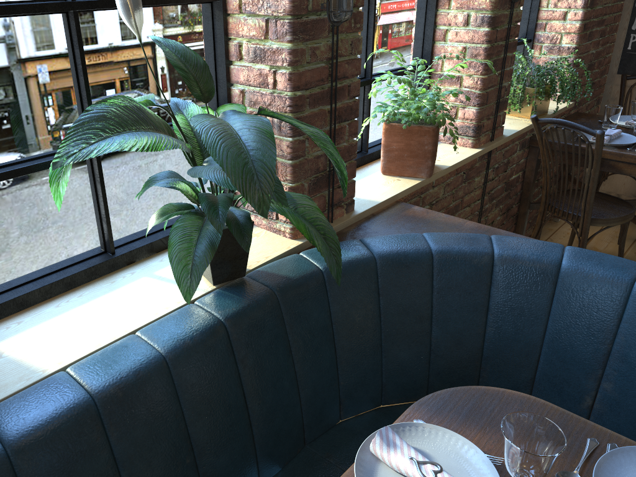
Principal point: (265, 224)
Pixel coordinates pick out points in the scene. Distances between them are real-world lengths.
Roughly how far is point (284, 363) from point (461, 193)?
4.71ft

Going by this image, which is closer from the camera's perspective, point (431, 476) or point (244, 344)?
point (431, 476)

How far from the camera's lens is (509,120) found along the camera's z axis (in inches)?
113

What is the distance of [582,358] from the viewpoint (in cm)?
147

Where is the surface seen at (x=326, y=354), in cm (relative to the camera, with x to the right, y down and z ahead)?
(17, 36, 150)

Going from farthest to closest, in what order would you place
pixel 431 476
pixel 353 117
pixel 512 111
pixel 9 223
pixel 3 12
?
pixel 512 111 > pixel 353 117 > pixel 9 223 > pixel 3 12 > pixel 431 476

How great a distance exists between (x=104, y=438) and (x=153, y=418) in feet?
0.35

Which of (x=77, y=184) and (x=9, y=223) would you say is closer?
(x=9, y=223)

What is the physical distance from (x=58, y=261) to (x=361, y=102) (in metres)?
1.35

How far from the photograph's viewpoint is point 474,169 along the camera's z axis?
8.16ft

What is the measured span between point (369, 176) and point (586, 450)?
1.25 meters

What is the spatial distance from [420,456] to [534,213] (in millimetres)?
2711

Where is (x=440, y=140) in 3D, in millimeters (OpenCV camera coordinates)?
(805, -388, 2535)

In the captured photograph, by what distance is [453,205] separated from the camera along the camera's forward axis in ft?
7.99

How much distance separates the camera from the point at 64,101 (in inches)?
51.7

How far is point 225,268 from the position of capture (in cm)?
139

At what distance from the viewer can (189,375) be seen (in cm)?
120

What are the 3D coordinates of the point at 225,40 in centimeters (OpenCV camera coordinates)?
(-12, -52, 156)

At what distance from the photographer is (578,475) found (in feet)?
3.41

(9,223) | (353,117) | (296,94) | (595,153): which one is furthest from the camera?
(595,153)

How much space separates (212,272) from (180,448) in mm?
412

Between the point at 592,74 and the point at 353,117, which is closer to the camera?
the point at 353,117

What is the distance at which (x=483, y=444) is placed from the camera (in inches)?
44.1
